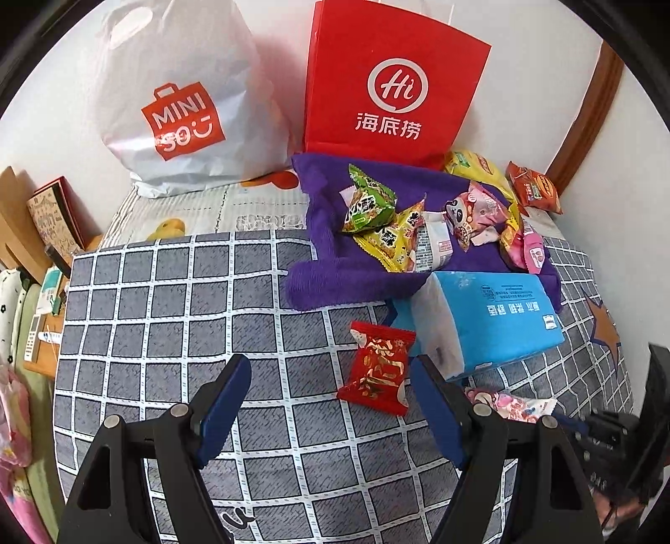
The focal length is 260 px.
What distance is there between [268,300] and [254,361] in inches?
2.24

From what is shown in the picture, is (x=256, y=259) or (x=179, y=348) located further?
(x=256, y=259)

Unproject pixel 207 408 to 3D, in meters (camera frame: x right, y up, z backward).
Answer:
(-0.040, -0.038, -0.070)

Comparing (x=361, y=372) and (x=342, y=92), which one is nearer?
(x=361, y=372)

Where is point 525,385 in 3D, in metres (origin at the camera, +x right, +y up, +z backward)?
(0.212, -0.103, -0.208)

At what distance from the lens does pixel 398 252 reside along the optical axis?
24.8cm

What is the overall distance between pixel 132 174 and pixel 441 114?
0.450 metres

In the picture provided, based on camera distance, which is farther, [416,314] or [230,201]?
[230,201]

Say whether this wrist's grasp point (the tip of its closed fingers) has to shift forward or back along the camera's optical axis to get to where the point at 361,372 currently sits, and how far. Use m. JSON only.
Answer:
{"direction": "forward", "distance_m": 0.055}

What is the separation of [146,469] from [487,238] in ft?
1.511

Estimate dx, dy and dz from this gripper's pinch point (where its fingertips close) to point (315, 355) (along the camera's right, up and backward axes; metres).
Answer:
(-0.012, -0.018, -0.077)

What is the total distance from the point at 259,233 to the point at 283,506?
25.2 centimetres

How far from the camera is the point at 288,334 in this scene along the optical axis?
21.5 centimetres

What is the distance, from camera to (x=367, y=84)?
24.9 cm

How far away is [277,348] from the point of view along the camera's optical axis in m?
0.207

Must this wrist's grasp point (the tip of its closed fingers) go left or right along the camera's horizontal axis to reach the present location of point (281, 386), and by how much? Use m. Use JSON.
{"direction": "left", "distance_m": 0.038}

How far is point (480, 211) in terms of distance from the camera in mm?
271

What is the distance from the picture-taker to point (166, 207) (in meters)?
0.284

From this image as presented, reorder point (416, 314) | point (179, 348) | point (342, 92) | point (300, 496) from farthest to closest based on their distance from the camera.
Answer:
point (342, 92)
point (416, 314)
point (179, 348)
point (300, 496)

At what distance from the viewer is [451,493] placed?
0.473 ft

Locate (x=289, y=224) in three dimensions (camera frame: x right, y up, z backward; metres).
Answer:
(-0.047, 0.076, -0.288)

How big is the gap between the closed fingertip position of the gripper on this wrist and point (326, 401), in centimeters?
7.6

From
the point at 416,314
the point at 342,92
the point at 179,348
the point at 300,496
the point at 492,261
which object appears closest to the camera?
the point at 300,496

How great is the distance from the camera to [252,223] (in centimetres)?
28.0

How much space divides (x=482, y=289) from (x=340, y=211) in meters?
0.173

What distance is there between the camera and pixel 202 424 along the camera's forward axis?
64 millimetres

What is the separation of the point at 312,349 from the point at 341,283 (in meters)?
0.059
